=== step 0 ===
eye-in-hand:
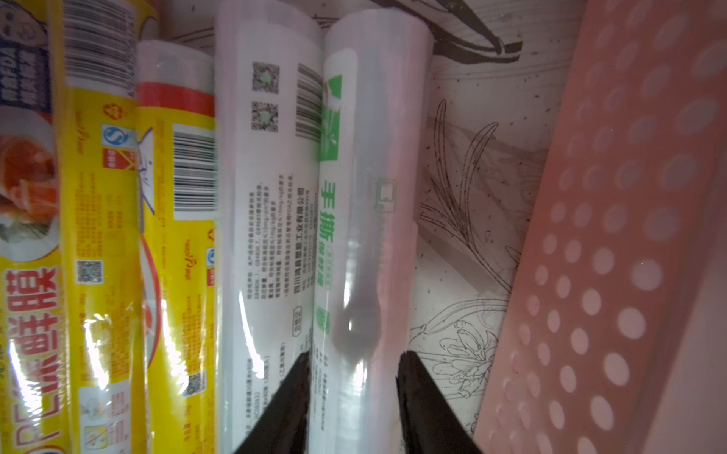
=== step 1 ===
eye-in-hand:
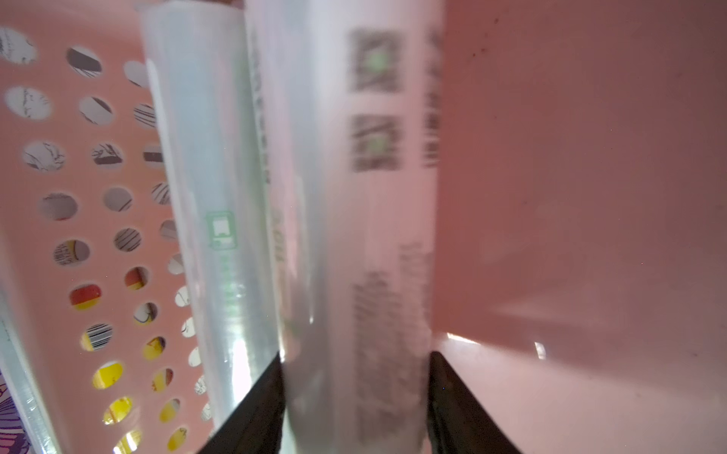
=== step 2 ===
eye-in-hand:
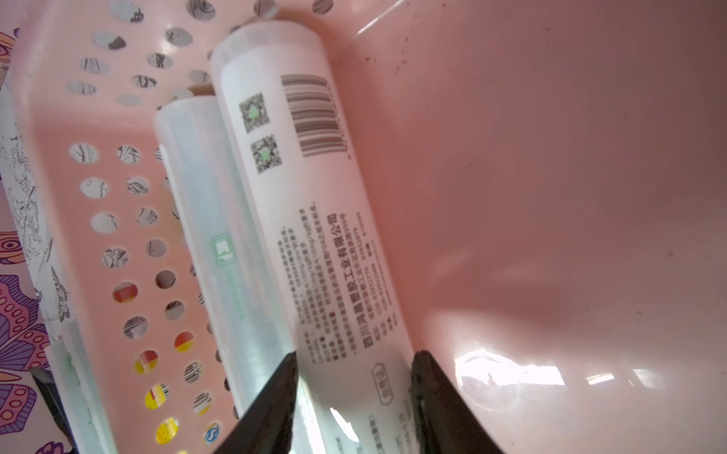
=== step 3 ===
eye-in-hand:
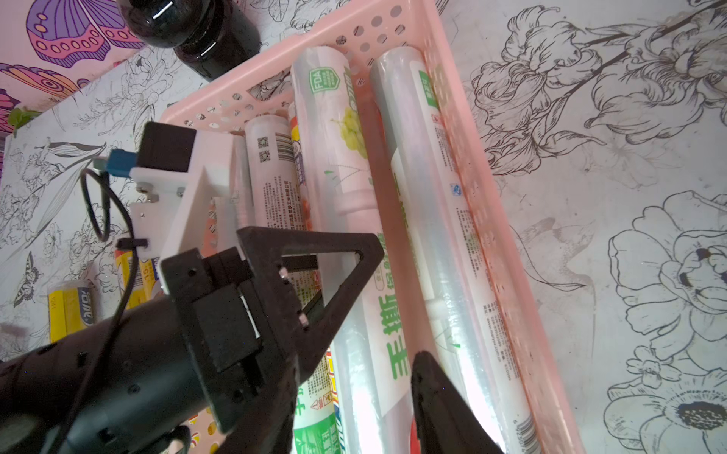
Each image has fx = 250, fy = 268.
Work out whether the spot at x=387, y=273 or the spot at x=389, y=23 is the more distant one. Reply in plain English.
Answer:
In terms of distance to the camera, between the spot at x=387, y=273 and the spot at x=389, y=23 the larger belongs to the spot at x=389, y=23.
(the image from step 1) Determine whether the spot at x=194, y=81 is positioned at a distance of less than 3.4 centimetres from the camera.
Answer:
no
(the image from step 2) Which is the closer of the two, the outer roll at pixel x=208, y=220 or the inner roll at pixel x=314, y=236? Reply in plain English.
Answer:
Between the outer roll at pixel x=208, y=220 and the inner roll at pixel x=314, y=236, the one that comes first in depth is the inner roll.
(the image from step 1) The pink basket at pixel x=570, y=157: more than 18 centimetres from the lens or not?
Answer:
no
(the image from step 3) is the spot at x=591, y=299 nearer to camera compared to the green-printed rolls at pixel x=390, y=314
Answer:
no
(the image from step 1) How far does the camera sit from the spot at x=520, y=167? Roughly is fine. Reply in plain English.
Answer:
The depth of the spot at x=520, y=167 is 9 centimetres.
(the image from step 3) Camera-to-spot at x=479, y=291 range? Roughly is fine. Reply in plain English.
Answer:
Seen from the camera, the spot at x=479, y=291 lies at a depth of 17 centimetres.
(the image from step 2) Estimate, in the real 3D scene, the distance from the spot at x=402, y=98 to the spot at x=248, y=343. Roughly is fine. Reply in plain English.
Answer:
As the crow flies, the spot at x=402, y=98 to the spot at x=248, y=343 is 12 centimetres.
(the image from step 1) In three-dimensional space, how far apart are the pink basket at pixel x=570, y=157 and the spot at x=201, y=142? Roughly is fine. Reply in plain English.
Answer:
The straight-line distance between the pink basket at pixel x=570, y=157 and the spot at x=201, y=142 is 12 centimetres.
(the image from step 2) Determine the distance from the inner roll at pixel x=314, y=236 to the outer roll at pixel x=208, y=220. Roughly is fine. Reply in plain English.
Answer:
Between the inner roll at pixel x=314, y=236 and the outer roll at pixel x=208, y=220, the distance is 6 centimetres.
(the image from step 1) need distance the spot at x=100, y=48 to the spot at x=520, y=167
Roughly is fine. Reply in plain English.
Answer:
A straight line from the spot at x=100, y=48 to the spot at x=520, y=167 would be 15 centimetres long.
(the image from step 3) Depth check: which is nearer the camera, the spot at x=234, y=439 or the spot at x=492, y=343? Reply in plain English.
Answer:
Of the spot at x=234, y=439 and the spot at x=492, y=343, the camera is closer to the spot at x=234, y=439.
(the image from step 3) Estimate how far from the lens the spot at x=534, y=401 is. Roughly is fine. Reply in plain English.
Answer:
The distance between the camera and the spot at x=534, y=401 comes out to 15 centimetres.
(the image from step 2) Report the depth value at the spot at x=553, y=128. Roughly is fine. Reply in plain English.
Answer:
The spot at x=553, y=128 lies at roughly 9 centimetres from the camera.
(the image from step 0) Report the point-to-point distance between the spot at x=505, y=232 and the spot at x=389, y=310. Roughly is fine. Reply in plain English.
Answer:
The segment joining the spot at x=505, y=232 and the spot at x=389, y=310 has a length of 9 centimetres.
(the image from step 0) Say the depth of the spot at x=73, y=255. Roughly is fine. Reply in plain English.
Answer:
The spot at x=73, y=255 sits 12 centimetres from the camera.
